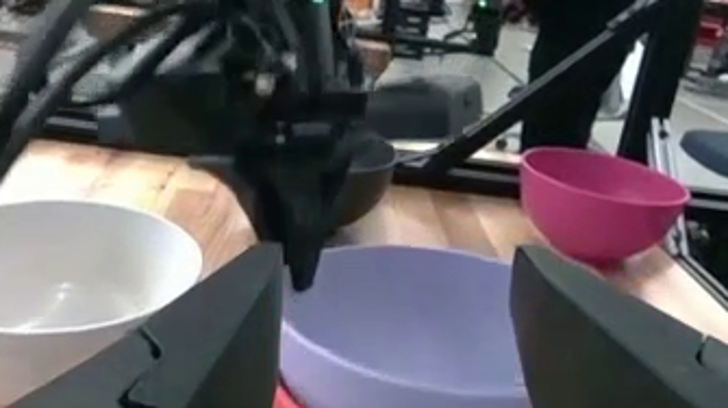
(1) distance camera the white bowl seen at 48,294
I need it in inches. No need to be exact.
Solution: 18 inches.
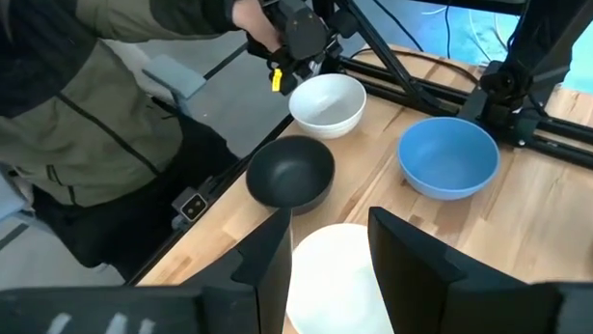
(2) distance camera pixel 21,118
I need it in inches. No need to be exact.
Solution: 26 inches.
